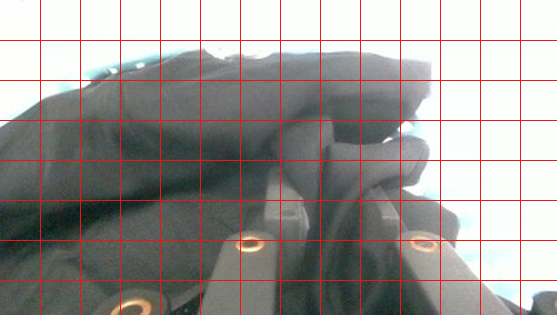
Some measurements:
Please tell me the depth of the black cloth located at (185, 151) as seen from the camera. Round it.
Approx. 13 cm.
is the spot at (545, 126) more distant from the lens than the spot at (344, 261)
Yes.
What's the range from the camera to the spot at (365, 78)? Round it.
Approx. 11 cm.
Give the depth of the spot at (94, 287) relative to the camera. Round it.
Approx. 12 cm.
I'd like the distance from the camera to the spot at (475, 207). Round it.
Approx. 22 cm.
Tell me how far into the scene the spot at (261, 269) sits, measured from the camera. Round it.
Approx. 7 cm.
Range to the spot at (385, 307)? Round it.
Approx. 8 cm.
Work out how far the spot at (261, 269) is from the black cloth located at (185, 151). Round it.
Approx. 8 cm.
